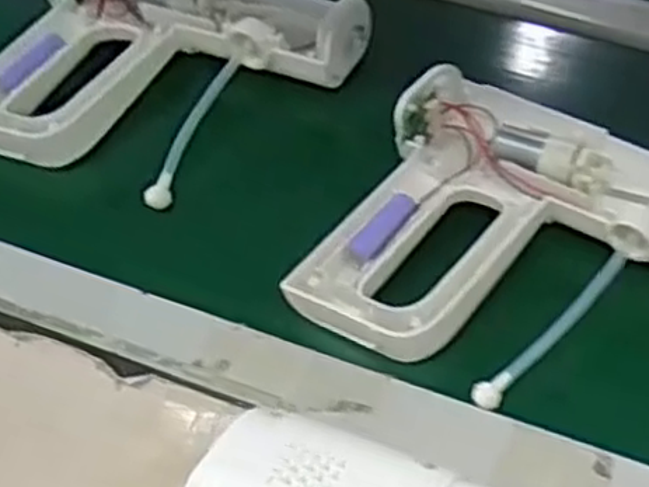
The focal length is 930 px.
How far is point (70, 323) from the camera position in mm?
519

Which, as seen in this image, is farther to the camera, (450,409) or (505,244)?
(505,244)

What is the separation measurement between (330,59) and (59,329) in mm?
236

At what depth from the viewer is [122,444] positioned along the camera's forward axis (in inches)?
18.65

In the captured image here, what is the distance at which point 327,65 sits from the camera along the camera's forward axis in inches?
24.49

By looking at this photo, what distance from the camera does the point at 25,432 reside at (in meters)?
0.492

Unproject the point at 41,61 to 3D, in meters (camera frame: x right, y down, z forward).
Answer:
(-0.169, -0.112, 0.655)

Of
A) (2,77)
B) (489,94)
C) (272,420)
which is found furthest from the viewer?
(2,77)

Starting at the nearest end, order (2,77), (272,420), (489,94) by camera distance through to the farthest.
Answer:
(272,420) → (489,94) → (2,77)

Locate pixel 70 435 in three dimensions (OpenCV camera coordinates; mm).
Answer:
(-117, 94, 483)

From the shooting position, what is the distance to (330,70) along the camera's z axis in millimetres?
627

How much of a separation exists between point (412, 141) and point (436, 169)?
0.077ft

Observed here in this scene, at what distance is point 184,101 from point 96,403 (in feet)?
0.726

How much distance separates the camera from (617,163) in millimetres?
517

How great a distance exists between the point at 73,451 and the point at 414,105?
26.0cm

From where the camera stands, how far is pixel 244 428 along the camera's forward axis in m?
0.416

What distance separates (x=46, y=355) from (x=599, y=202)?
30.6cm

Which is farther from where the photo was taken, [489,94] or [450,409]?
[489,94]

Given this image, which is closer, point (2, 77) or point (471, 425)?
point (471, 425)

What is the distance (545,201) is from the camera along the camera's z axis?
0.517m

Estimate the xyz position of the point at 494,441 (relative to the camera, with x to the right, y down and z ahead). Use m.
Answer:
(0.083, 0.097, 0.445)

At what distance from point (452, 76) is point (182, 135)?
0.169 m

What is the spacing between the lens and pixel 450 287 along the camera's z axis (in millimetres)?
504
